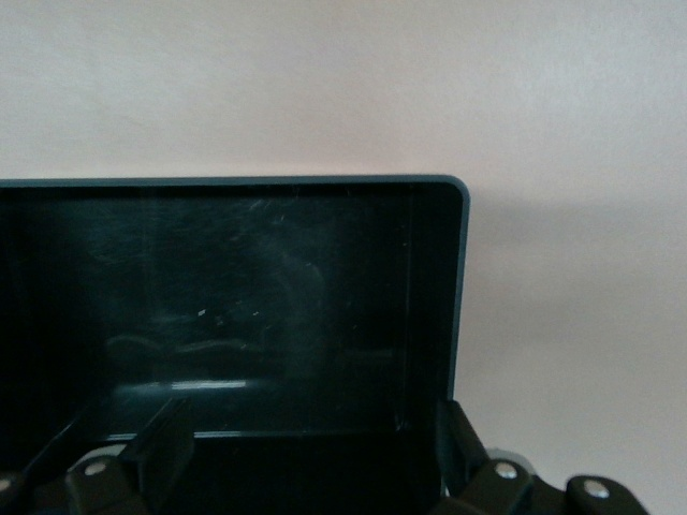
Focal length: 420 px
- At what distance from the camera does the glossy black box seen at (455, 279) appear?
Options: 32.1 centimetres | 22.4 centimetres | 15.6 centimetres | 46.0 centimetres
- 22.4 centimetres
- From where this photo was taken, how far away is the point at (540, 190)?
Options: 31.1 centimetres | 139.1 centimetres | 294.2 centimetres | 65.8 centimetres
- 31.1 centimetres
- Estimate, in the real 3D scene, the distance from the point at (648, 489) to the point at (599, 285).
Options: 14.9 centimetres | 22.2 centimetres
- 22.2 centimetres
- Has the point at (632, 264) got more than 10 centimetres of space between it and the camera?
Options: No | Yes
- Yes
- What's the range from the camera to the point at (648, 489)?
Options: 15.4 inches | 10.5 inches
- 15.4 inches
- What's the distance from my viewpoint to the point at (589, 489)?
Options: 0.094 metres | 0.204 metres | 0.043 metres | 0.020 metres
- 0.094 metres
